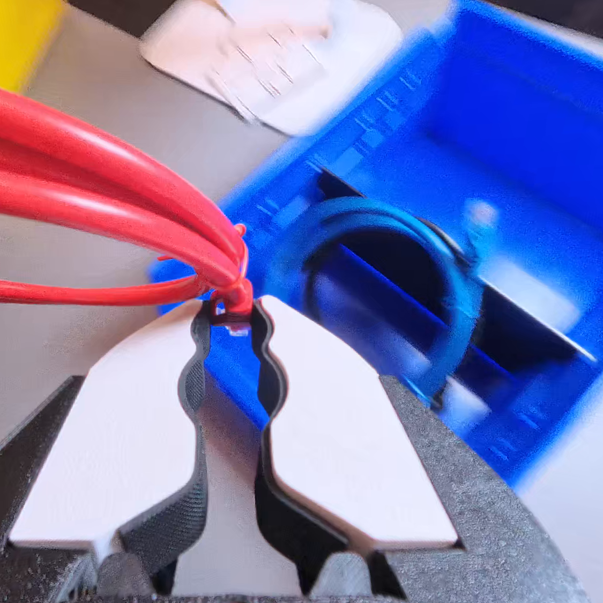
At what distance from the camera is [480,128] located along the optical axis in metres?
0.38

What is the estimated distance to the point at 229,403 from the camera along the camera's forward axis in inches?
12.48

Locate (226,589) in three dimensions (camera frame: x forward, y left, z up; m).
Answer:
(0.269, 0.053, -0.192)

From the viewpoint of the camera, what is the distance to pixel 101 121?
1.407ft

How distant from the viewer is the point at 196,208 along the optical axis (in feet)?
0.28

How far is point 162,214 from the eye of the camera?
0.08 meters

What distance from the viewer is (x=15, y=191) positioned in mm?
59

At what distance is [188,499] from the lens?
6.6 cm

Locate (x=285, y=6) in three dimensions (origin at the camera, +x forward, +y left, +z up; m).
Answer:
(0.473, 0.026, 0.303)

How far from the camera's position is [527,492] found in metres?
0.30

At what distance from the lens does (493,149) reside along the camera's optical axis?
1.253ft
